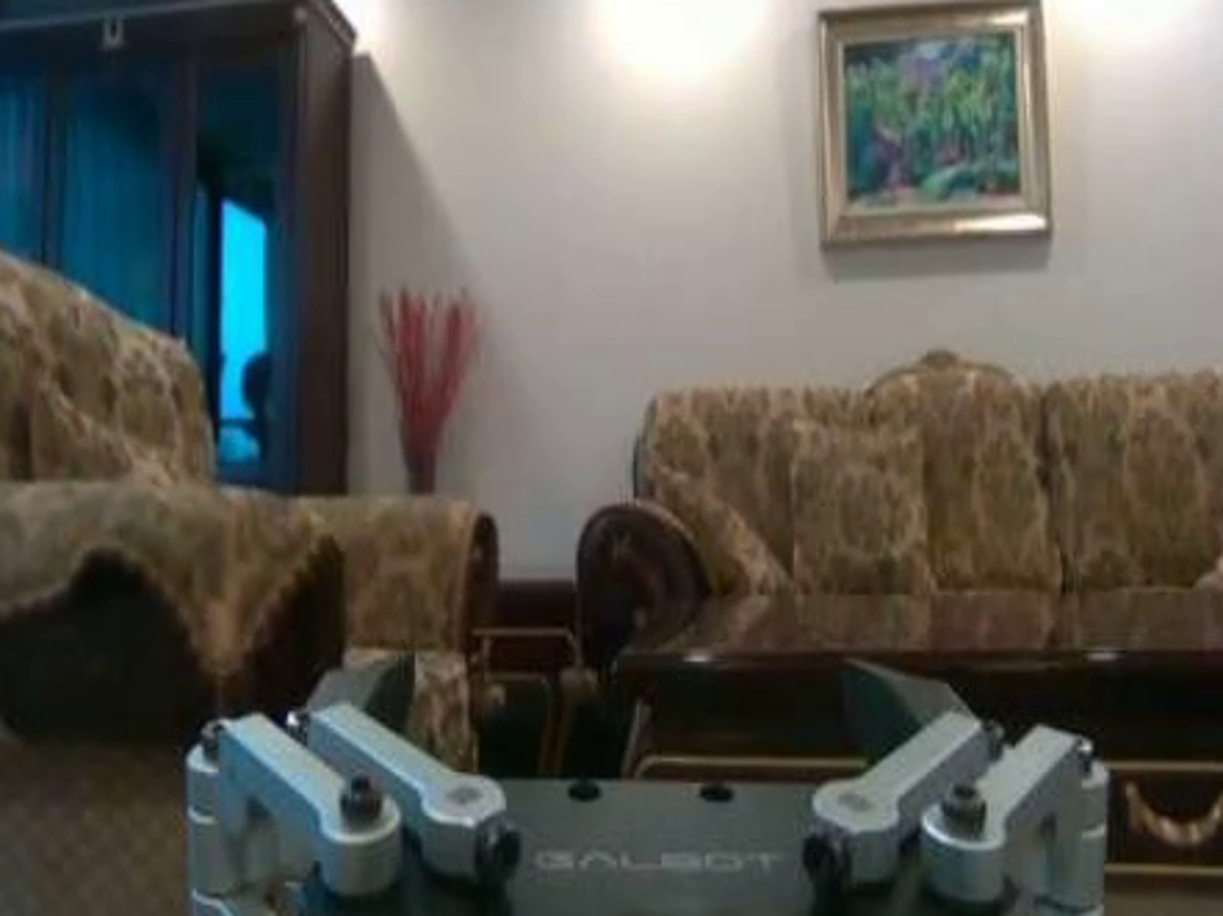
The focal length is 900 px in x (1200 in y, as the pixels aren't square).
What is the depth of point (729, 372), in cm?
328.5
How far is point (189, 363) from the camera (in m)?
1.980
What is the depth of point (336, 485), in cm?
335.7
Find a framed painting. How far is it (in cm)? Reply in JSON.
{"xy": [939, 153], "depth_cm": 324.3}
